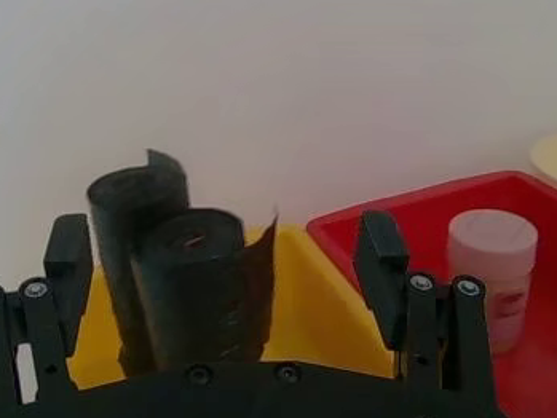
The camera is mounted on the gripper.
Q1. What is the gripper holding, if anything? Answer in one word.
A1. Nothing

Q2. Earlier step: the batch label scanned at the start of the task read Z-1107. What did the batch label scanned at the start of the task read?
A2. The batch label read Z-1107.

Q3. How far is point [8, 198] located from the garbage bag near [195, 300]? I need it in centimetres.
A3. 27

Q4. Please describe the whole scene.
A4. Two dark rolls with loose end flaps stand in or by a yellow bin on the left, and a pale pink lidded container sits in a red bin on the right. The black fingers of a gripper are in the foreground. Behind everything is a plain, pale surface, and part of a cream-coloured object shows at the right edge.

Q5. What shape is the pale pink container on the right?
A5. It is roughly a cylinder, with a round lid on top.

